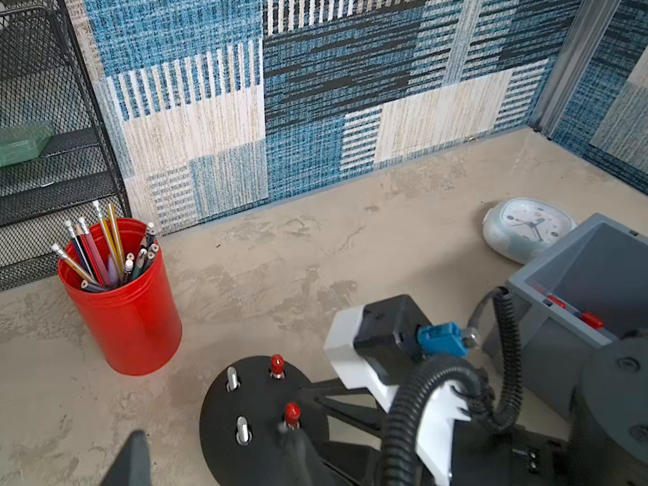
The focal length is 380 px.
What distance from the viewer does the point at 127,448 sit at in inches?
3.11

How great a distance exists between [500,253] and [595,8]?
0.429 m

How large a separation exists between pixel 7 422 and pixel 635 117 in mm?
1008

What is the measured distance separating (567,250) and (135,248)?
465 millimetres

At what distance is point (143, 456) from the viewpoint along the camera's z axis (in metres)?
0.088

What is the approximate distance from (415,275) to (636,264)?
210 millimetres

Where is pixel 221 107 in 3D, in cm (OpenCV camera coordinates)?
(-15.0, -18.6, 54.1)

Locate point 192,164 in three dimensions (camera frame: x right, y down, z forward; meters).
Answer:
(-0.205, -0.116, 0.569)

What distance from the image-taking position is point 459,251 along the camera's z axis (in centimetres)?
62.1

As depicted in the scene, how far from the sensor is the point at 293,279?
557 millimetres

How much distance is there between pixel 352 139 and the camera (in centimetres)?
70.1

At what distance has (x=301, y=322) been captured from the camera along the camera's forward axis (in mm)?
511

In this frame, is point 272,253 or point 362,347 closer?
point 362,347

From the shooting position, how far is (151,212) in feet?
1.900

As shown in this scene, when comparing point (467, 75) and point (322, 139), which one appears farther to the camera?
point (467, 75)

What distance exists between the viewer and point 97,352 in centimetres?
44.4

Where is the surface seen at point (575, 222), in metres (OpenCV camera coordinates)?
(0.321, -0.028, 0.626)

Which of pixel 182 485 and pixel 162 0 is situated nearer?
pixel 182 485

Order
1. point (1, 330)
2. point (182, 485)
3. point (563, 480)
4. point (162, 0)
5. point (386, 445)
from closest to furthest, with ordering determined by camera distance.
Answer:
point (386, 445) < point (563, 480) < point (182, 485) < point (162, 0) < point (1, 330)

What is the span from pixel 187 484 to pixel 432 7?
2.193ft

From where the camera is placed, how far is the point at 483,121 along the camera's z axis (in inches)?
32.54

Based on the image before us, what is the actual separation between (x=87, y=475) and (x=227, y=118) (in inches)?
18.14

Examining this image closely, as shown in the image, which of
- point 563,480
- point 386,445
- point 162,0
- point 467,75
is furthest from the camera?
point 467,75
